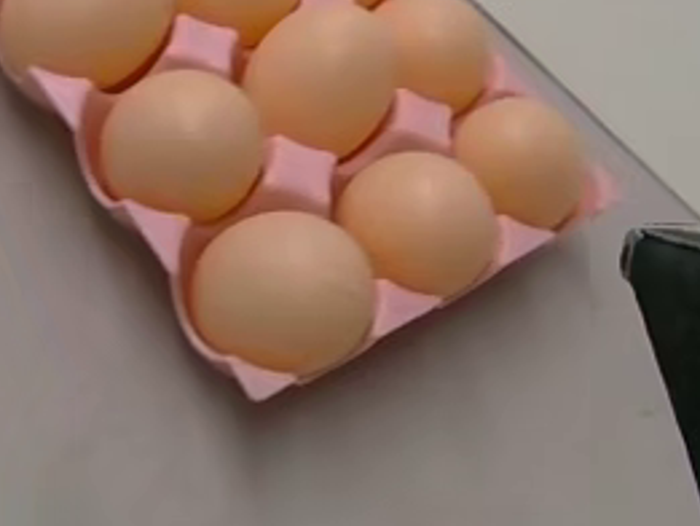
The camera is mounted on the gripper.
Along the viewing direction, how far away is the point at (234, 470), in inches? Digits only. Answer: 9.8
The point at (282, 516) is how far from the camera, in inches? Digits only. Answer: 9.7
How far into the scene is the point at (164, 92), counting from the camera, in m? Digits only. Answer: 0.256
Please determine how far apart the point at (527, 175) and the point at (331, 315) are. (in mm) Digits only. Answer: 77
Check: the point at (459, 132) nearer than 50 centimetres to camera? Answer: yes
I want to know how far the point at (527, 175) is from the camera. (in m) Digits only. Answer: 0.284
